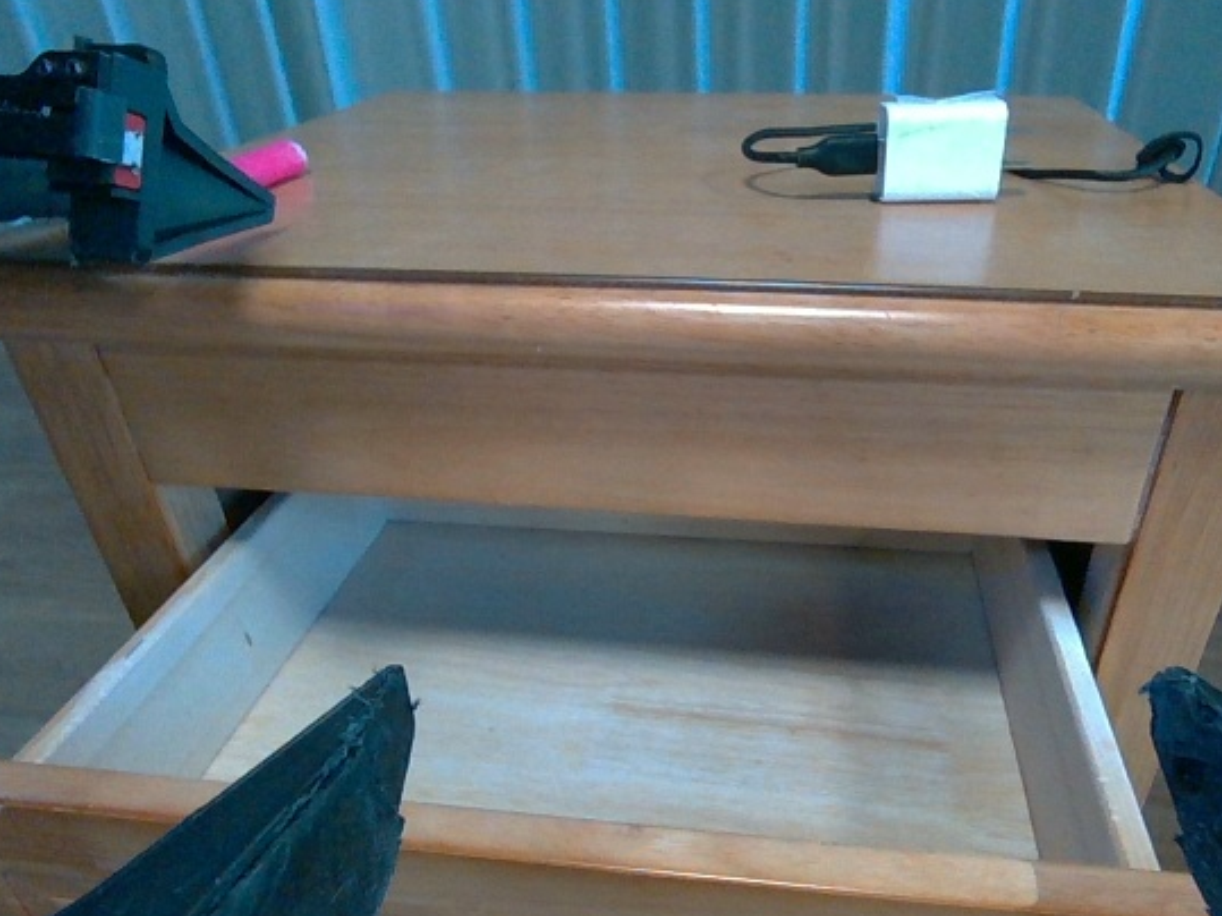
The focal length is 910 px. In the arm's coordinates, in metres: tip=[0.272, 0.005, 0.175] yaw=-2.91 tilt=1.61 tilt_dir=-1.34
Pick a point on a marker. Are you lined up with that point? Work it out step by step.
Marker: pixel (275, 159)
Spot straight below the gripper: below the image
Gap right in the image ≈ -0.200 m
Gap up in the image ≈ 0.358 m
Image right, in the arm's axes = (cos(yaw), sin(yaw)) = (cos(-2.91), sin(-2.91)) = (-0.973, -0.230)
Image up, in the arm's axes = (-sin(yaw), cos(yaw)) = (0.230, -0.973)
Move = gap right × image right + gap up × image up = -0.200 × (-0.973, -0.230) + 0.358 × (0.230, -0.973) = (0.277, -0.302) m
Target = tip + move = (0.272, 0.005) + (0.277, -0.302) = (0.549, -0.297) m
Length of the move = √(0.277² + (-0.302)²) = 0.410 m
Lined up (within 0.02 m)? 0.410 ≥ 0.02, so no
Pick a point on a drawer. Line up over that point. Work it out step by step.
Drawer: pixel (647, 683)
Spot straight below the gripper: below the image
Gap right in the image ≈ -0.035 m
Gap up in the image ≈ 0.255 m
Image right, in the arm's axes = (cos(yaw), sin(yaw)) = (cos(-2.91), sin(-2.91)) = (-0.973, -0.230)
Image up, in the arm's axes = (-sin(yaw), cos(yaw)) = (0.230, -0.973)
Move = gap right × image right + gap up × image up = -0.035 × (-0.973, -0.230) + 0.255 × (0.230, -0.973) = (0.093, -0.240) m
Target = tip + move = (0.272, 0.005) + (0.093, -0.240) = (0.365, -0.235) m
Length of the move = √(0.093² + (-0.240)²) = 0.257 m
Already lined up (within 0.02 m)? 0.257 ≥ 0.02, so no
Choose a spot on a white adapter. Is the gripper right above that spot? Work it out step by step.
White adapter: pixel (939, 146)
Spot straight below the gripper: below the image
Gap right in the image ≈ 0.090 m
Gap up in the image ≈ 0.298 m
Image right, in the arm's axes = (cos(yaw), sin(yaw)) = (cos(-2.91), sin(-2.91)) = (-0.973, -0.230)
Image up, in the arm's axes = (-sin(yaw), cos(yaw)) = (0.230, -0.973)
Move = gap right × image right + gap up × image up = 0.090 × (-0.973, -0.230) + 0.298 × (0.230, -0.973) = (-0.019, -0.311) m
Target = tip + move = (0.272, 0.005) + (-0.019, -0.311) = (0.253, -0.306) m
Length of the move = √((-0.019)² + (-0.311)²) = 0.312 m
Lined up (within 0.02 m)? 0.312 ≥ 0.02, so no
